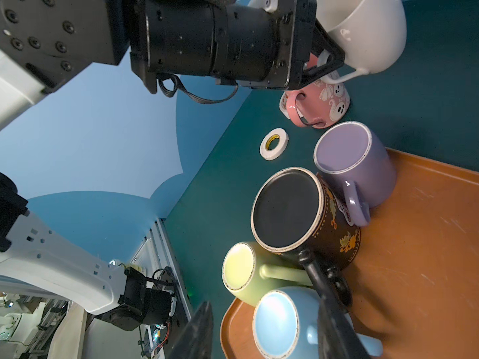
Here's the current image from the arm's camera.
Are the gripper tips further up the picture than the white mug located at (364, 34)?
no
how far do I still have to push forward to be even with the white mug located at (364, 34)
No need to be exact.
21 centimeters
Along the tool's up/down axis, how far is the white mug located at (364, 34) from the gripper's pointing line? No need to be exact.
12 centimeters up
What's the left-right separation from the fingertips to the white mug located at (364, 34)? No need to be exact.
11 centimeters right
